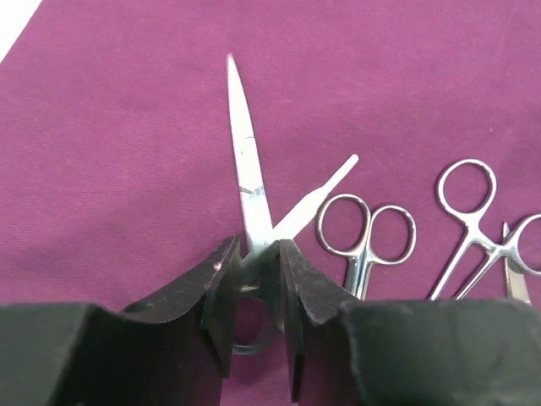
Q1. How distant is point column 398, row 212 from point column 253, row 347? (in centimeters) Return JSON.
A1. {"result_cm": 9.0}

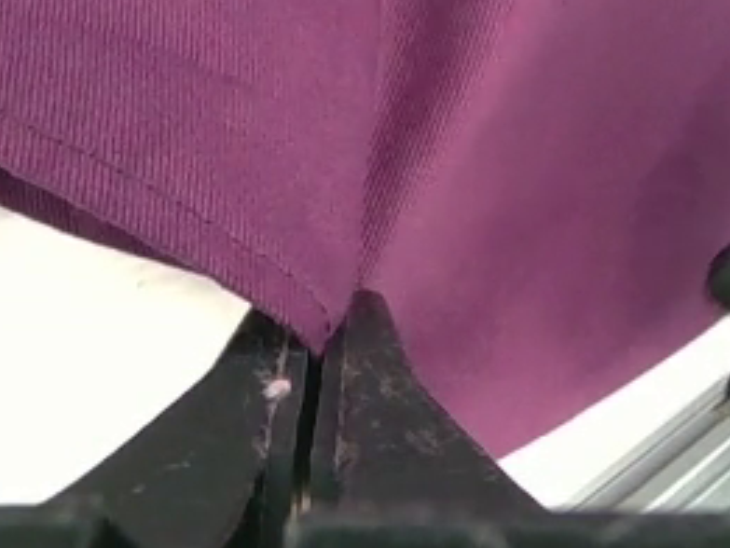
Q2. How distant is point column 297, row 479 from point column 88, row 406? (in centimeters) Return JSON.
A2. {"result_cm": 15.6}

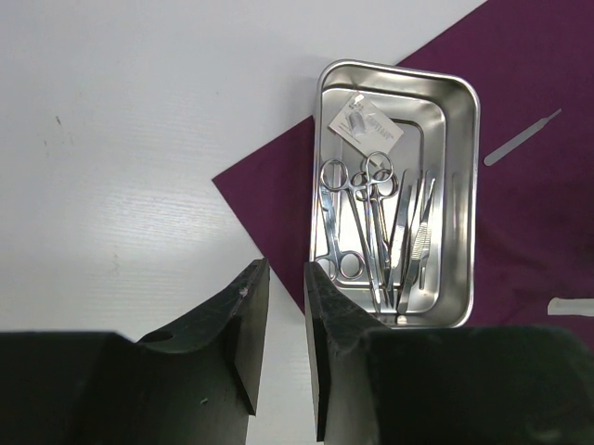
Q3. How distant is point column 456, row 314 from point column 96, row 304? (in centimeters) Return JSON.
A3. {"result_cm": 32.6}

